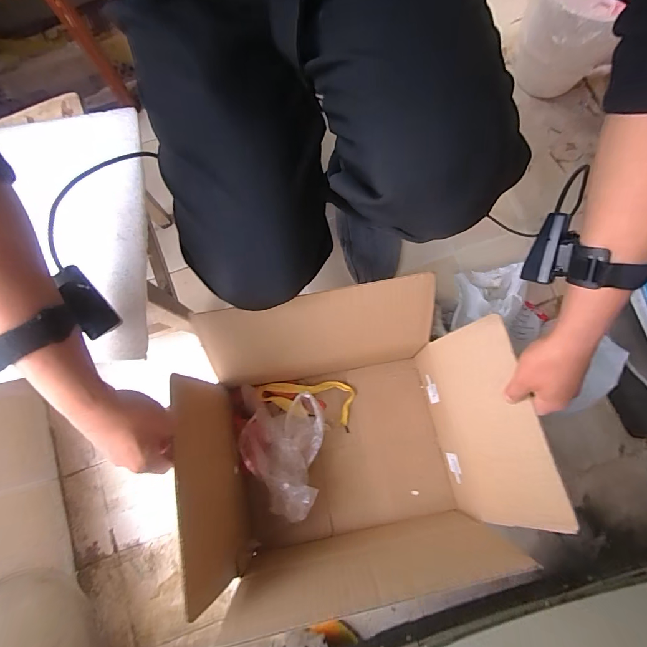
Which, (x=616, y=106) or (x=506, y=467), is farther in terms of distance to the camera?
(x=506, y=467)

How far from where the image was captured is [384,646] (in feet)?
1.355

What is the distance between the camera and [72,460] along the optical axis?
634 millimetres

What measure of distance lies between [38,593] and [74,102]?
660 mm

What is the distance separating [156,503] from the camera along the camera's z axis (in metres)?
0.620

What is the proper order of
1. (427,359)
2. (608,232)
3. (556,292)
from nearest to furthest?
(608,232) → (427,359) → (556,292)

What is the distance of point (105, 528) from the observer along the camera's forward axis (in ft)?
2.018

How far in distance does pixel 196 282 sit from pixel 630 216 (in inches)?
25.57

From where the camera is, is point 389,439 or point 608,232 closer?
point 608,232

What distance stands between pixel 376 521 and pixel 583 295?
44.8cm

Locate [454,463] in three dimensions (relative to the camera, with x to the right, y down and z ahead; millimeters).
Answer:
(203, 217, 567)

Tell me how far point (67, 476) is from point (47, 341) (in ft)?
1.588

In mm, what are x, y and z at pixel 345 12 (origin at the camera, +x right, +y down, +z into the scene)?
(18, -265, 311)

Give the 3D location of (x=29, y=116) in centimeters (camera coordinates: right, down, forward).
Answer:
(-36.5, -25.8, 45.4)

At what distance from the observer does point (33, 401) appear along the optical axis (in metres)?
0.640

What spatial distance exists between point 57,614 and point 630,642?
2.820 ft

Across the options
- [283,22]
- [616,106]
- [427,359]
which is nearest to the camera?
[616,106]

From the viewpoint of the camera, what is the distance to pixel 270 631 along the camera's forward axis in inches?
14.05

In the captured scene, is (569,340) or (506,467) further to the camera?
(506,467)

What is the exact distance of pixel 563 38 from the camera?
62.9cm

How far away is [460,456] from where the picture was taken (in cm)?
53.7

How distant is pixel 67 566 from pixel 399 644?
20.25 inches

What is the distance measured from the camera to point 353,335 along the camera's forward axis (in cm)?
56.9
